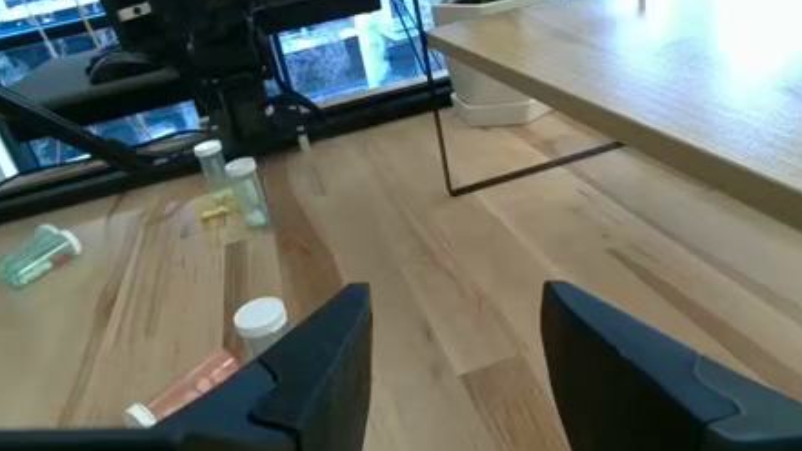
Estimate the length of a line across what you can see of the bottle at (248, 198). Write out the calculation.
True size ≈ 6.4 cm
Endpoints: (238, 158), (255, 225)
Apparent size = √((255 − 238)² + (225 − 158)²) = 69 px
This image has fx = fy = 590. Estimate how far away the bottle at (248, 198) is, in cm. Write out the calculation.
Distance from the camera = focal length × true size ÷ apparent size = 590 × 6.4 ÷ 69 = 54.7 cm
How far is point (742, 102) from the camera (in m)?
0.217
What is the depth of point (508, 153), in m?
0.593
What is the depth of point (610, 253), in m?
0.404
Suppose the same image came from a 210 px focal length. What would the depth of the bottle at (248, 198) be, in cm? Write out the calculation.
Distance from the camera = focal length × true size ÷ apparent size = 210 × 6.4 ÷ 69 = 19.5 cm
